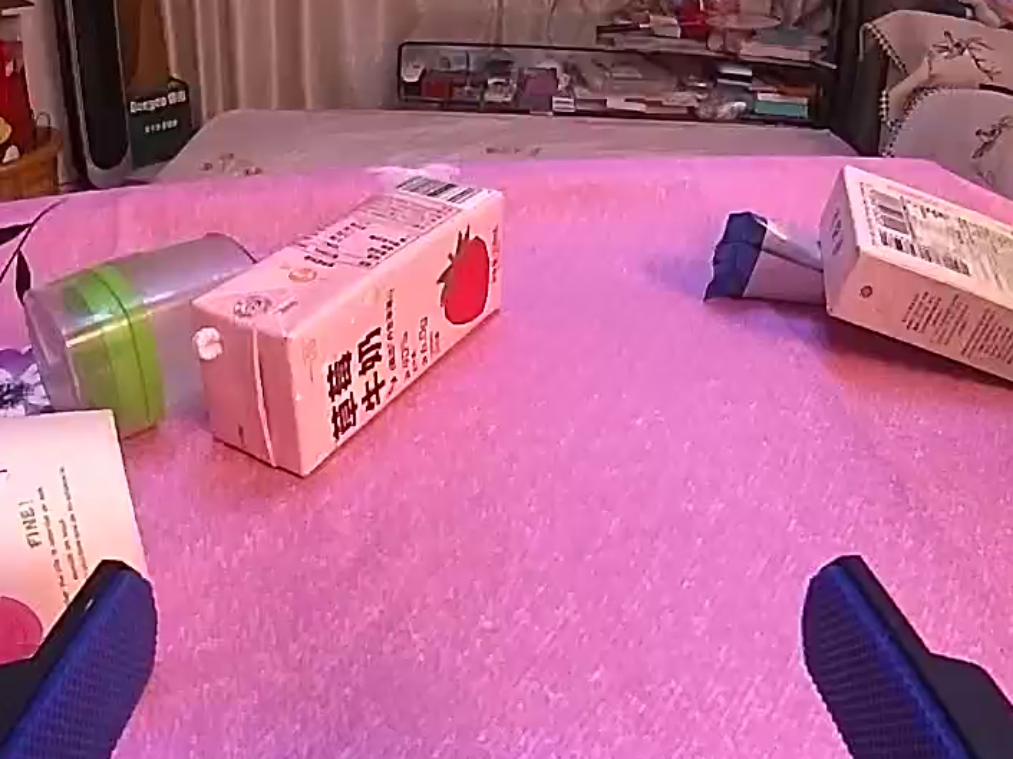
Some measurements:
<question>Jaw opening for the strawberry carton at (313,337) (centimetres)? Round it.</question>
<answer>6 cm</answer>
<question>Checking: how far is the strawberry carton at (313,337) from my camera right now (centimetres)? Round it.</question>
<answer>23 cm</answer>
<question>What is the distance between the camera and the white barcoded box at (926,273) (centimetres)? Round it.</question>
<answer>28 cm</answer>
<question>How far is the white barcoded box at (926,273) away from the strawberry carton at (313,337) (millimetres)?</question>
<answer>206 mm</answer>
